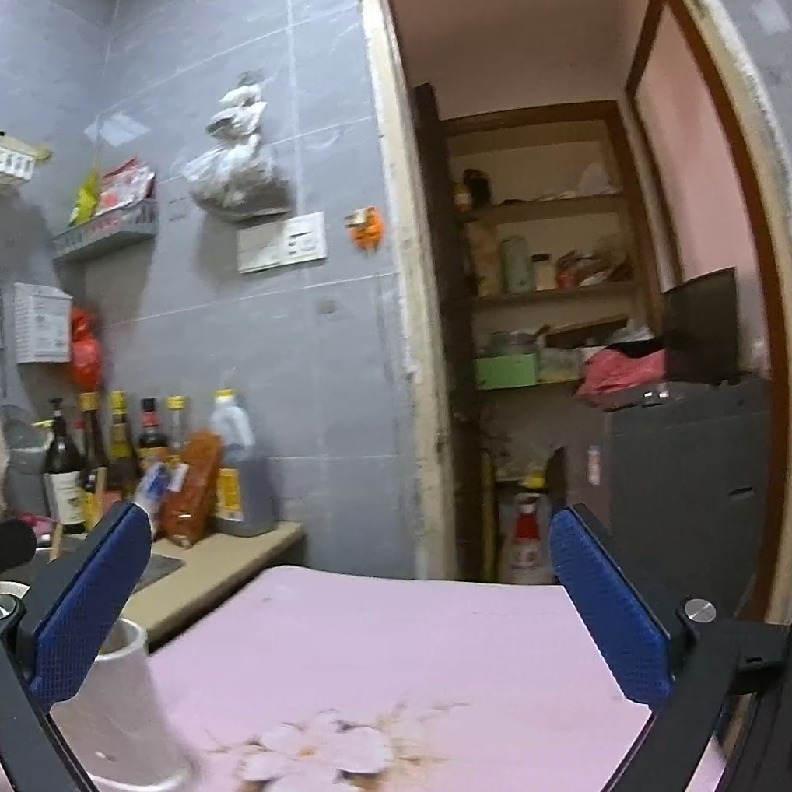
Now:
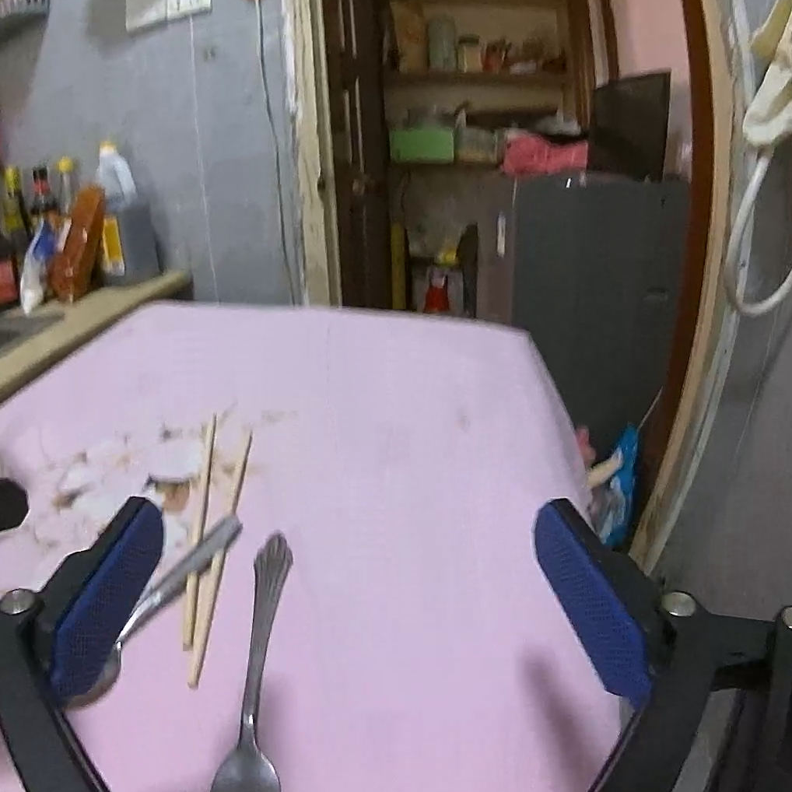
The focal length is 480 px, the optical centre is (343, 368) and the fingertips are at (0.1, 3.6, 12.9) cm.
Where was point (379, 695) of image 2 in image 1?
out of view
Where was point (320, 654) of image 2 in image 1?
out of view
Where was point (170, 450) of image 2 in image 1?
[354, 743]
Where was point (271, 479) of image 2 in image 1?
[455, 768]
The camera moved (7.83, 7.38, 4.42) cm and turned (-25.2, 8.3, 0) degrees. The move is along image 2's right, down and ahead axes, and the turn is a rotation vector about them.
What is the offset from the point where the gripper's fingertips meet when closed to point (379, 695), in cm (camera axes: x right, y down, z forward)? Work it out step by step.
In image 1: out of view, so can't triangulate
Estimated depth ≈ 15.0 cm
Right of the camera ≈ 1.3 cm
Down from the camera ≈ 12.3 cm
Offset = (right, down, depth) - fingertips = (1.3, 12.3, 15.0) - (0.1, 3.6, 12.9) = (1.2, 8.7, 2.1) cm
Between the fingers? no
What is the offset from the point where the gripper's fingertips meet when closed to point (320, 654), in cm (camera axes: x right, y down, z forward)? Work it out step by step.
In image 1: out of view, so can't triangulate
Estimated depth ≈ 17.0 cm
Right of the camera ≈ -1.0 cm
Down from the camera ≈ 11.6 cm
Offset = (right, down, depth) - fingertips = (-1.0, 11.6, 17.0) - (0.1, 3.6, 12.9) = (-1.1, 8.0, 4.1) cm
Between the fingers? no
